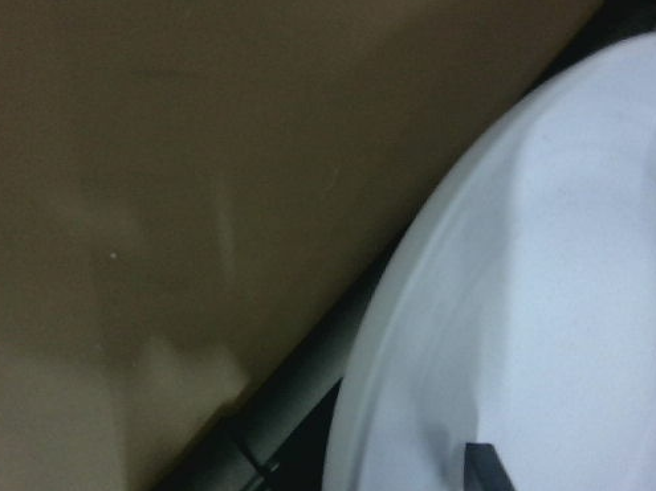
Question: At what distance from the camera does the spot at pixel (62, 237) appear (cm)? Format: JSON
Answer: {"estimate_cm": 14.1}

Question: Estimate the camera's range to the spot at pixel (354, 50). Measure in cm. Format: JSON
Answer: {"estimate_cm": 15.3}

Question: Ranking the spot at pixel (0, 91) and the spot at pixel (61, 417) by distance from the camera, which comes out farther? Format: JSON
Answer: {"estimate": "spot at pixel (61, 417)"}

Question: Which object, the spot at pixel (549, 107) or the spot at pixel (648, 410), has more distance to the camera? Format: JSON
Answer: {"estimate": "spot at pixel (648, 410)"}

